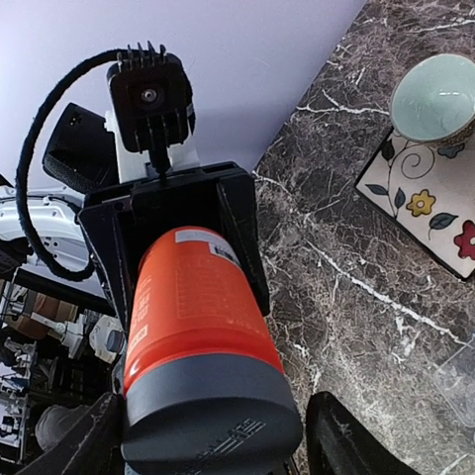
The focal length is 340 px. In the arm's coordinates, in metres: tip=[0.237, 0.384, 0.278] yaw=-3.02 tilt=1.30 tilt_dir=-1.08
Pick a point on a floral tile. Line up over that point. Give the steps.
Floral tile: at (456, 198)
Going straight down, the gripper lands at: (216, 410)
Offset right in the picture ~ 0.073 m
Offset up in the picture ~ 0.195 m
Picture right, in the arm's axes = (cos(yaw), sin(yaw)) = (cos(-3.02), sin(-3.02)) = (-0.993, -0.121)
Picture up, in the arm's axes = (-sin(yaw), cos(yaw)) = (0.121, -0.993)
Move = offset right * picture right + offset up * picture up = 0.073 * (-0.993, -0.121) + 0.195 * (0.121, -0.993) = (-0.049, -0.202) m
Target = tip + move = (0.237, 0.384) + (-0.049, -0.202) = (0.188, 0.182) m
Length of the move = sqrt((-0.049)**2 + (-0.202)**2) = 0.208 m
Lined up before the move (within 0.02 m)? 0.208 >= 0.02, so no
